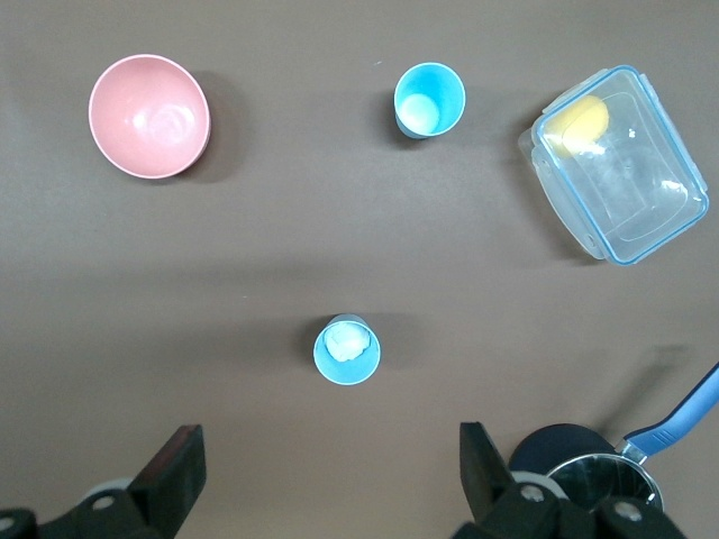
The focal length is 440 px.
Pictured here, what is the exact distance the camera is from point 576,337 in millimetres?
580

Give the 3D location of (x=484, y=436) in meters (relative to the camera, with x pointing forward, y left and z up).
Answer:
(0.136, -0.038, -0.052)

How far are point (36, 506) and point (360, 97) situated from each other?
696 millimetres

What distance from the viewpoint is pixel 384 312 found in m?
0.570

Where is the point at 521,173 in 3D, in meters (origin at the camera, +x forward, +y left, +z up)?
(0.550, -0.202, 0.124)

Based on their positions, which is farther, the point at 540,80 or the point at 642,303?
the point at 642,303

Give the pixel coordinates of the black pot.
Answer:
[590,473]

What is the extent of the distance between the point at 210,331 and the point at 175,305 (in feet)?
0.182

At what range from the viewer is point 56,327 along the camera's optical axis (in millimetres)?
562

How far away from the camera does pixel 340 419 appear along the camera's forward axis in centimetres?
58.8

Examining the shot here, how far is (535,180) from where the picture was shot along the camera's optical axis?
55.3 cm

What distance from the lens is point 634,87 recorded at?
1.577ft

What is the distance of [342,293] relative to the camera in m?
0.566

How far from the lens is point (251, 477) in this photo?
1.954 feet

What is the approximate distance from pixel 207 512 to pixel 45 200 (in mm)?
467

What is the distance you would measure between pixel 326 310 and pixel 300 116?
246mm

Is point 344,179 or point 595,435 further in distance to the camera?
point 595,435

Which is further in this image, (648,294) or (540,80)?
(648,294)
